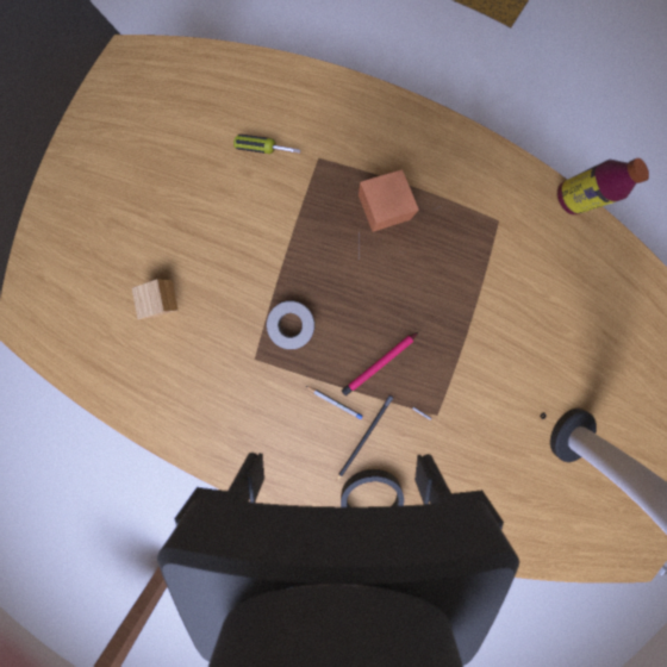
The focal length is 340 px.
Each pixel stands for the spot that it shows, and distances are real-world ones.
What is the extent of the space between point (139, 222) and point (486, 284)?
51.0 cm

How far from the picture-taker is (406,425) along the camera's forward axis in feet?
1.490

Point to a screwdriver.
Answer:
[259, 144]

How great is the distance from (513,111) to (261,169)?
3.864ft

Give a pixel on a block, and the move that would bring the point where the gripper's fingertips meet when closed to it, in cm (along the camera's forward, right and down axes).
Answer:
[155,299], offset (24.7, -23.6, -10.9)

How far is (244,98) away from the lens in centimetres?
41.0

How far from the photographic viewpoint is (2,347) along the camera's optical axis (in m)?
1.164

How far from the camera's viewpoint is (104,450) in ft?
3.907

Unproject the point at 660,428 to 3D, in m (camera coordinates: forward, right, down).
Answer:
(0.445, 0.668, 0.194)

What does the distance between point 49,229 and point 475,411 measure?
772mm

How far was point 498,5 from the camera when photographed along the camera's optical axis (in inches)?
33.02

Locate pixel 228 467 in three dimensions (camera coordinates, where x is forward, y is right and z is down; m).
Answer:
(0.469, -0.159, 0.202)

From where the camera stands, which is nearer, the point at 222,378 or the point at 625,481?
the point at 625,481

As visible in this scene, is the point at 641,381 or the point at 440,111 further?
the point at 641,381

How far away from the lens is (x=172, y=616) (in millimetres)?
1305

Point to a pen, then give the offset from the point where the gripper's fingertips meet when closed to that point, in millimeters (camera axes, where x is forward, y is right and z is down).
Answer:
(379, 365), offset (279, 56, -24)

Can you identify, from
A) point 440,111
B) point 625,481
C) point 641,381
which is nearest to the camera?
point 625,481

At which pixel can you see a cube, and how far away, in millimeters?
(387, 200), 370 millimeters

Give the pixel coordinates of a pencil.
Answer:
(336, 403)

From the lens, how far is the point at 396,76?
100.0 centimetres

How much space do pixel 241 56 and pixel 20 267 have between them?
1.812ft

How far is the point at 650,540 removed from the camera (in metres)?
0.477
